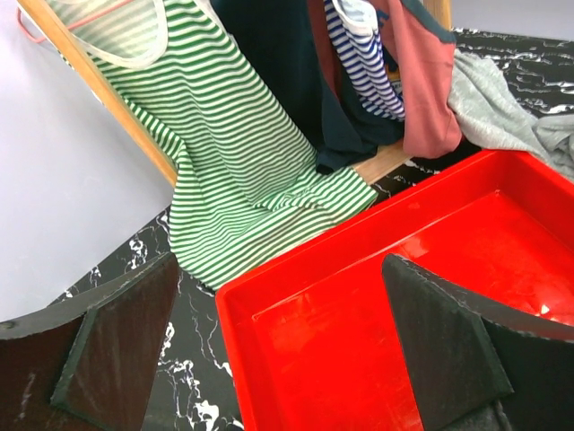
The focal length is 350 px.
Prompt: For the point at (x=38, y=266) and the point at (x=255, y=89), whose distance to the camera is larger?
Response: The point at (x=38, y=266).

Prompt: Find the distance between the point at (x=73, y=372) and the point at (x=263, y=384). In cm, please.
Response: 37.5 cm.

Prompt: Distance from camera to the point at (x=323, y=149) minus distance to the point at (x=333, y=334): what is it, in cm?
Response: 7.9 cm.

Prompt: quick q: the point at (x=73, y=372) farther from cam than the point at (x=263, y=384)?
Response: No.

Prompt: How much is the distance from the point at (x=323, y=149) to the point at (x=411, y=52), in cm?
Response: 18.3 cm.

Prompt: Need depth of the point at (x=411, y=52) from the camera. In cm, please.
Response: 39.1 cm.

